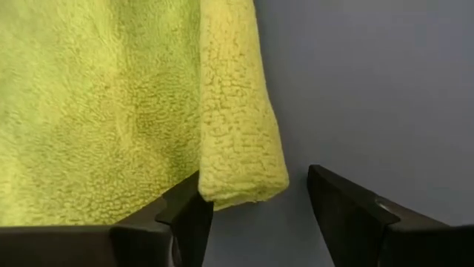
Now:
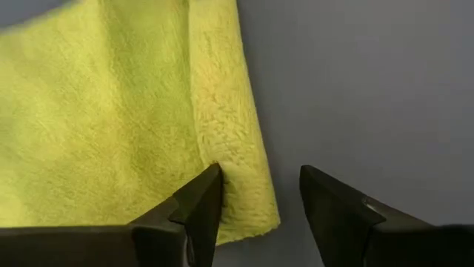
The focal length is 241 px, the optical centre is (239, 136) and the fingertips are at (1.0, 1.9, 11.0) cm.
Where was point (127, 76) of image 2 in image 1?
[131, 40]
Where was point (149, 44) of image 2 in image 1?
[155, 9]
